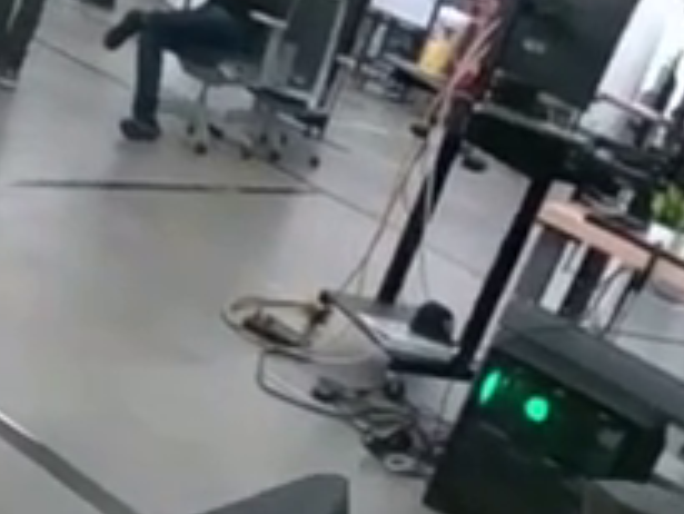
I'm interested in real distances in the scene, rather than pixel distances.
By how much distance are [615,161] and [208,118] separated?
9.530 ft

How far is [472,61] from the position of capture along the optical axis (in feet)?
11.090

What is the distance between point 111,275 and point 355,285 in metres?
0.922

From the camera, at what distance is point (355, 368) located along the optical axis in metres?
3.578

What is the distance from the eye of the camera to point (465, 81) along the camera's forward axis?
11.047 ft

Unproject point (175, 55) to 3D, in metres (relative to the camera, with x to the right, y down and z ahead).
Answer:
(-0.792, -0.949, 5.307)

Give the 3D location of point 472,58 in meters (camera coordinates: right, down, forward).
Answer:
(0.398, -0.599, 3.384)

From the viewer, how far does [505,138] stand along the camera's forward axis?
11.088 feet

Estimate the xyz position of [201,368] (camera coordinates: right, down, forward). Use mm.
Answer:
(-407, 329, 3180)

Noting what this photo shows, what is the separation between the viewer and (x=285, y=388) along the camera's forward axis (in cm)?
328.6

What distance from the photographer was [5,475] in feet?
7.547

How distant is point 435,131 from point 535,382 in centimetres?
97.4

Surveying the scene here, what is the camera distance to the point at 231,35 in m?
5.403

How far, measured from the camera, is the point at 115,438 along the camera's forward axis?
2.627 metres

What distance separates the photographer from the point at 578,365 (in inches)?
112.28
